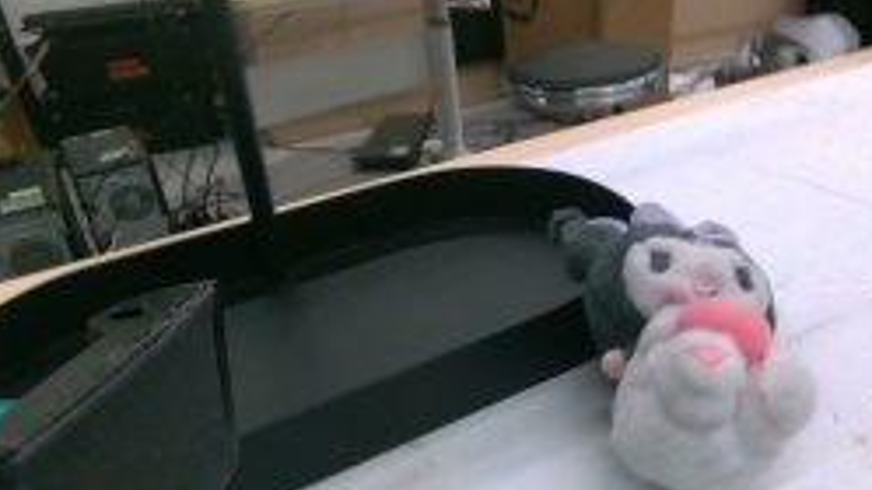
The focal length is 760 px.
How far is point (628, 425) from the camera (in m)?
0.217
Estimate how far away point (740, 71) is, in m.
2.562
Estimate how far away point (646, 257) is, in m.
0.251
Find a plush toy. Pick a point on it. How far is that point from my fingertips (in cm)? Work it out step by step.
Where the fingertips would meet: pixel (576, 323), depth ≈ 11.4 cm
Plush toy: pixel (716, 393), depth ≈ 19.9 cm
Forward = object depth - fingertip depth = 19.9 - 11.4 = 8.5 cm
Right of the fingertips ≈ 4.4 cm
Down from the fingertips ≈ 2.4 cm
Total distance = √(forward² + right² + down²) = √(8.5² + 4.4² + 2.4²) = 9.9 cm
